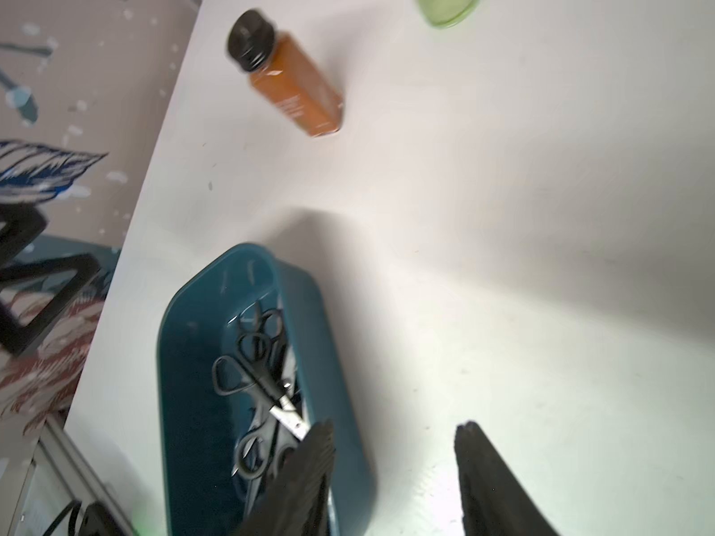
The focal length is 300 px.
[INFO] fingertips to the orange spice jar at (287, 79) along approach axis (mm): 233
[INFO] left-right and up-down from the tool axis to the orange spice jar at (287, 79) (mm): left: 89; up: 107
